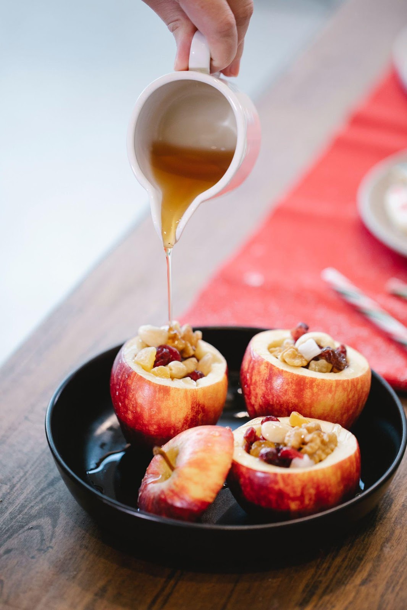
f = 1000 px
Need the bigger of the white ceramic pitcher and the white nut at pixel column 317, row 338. the white ceramic pitcher
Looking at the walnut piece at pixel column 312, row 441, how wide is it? 0.7 inches
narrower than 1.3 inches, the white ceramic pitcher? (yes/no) no
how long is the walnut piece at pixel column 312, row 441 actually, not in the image 1.1 inches
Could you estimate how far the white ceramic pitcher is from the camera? 24.3 inches
